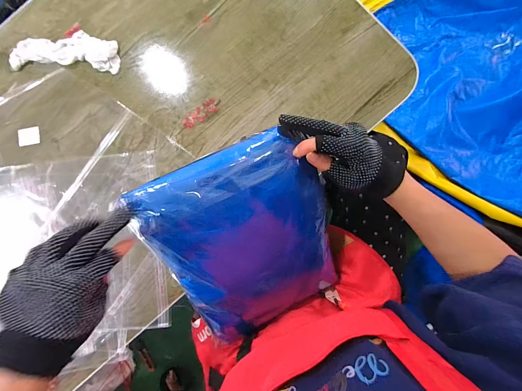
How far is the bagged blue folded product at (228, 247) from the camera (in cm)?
39.3
